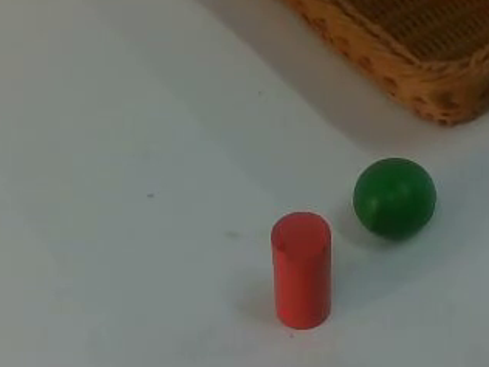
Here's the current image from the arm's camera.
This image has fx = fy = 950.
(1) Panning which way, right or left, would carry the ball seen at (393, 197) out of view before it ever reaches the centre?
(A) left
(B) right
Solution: A
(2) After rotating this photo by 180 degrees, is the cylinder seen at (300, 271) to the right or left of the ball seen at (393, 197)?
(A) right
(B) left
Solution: A
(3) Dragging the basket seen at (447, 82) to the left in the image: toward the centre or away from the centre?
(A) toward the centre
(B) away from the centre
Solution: A
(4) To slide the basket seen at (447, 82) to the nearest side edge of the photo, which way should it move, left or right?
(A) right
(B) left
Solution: A
